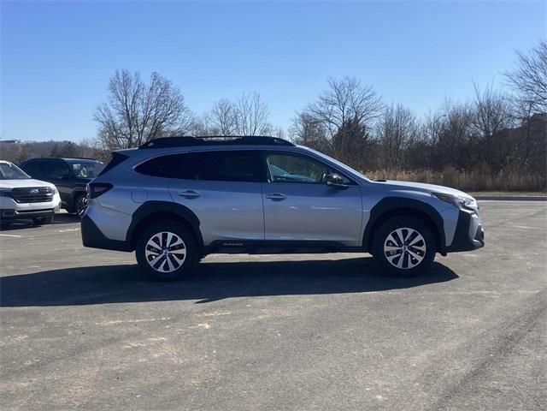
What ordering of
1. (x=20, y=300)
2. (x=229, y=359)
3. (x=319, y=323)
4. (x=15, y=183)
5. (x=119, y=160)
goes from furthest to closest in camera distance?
(x=15, y=183), (x=119, y=160), (x=20, y=300), (x=319, y=323), (x=229, y=359)

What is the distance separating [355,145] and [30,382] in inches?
1762

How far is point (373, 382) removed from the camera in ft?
13.1

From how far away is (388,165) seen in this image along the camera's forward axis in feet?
128

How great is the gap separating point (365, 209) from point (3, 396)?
15.9ft

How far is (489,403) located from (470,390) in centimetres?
22

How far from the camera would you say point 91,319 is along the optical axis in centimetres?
563

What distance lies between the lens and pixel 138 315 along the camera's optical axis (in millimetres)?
5773

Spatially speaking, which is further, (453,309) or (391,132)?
(391,132)

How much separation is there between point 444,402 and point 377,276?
3836 millimetres

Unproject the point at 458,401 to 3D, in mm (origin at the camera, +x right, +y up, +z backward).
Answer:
(1275, -1345, -3689)

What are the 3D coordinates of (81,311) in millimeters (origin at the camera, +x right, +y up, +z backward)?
(-2136, -1175, -5961)

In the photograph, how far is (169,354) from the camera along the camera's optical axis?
4613mm

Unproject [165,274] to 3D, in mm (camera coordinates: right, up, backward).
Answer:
(-1475, -938, -7305)

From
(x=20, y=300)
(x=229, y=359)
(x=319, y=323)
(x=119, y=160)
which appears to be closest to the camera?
(x=229, y=359)

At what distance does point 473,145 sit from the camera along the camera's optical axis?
119ft

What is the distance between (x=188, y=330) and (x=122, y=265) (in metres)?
3.71

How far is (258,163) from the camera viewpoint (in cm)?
745

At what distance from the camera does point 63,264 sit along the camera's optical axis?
8727mm

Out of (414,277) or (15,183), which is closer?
(414,277)

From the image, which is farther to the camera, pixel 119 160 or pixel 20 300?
pixel 119 160

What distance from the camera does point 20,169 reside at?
662 inches

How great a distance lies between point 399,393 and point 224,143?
183 inches
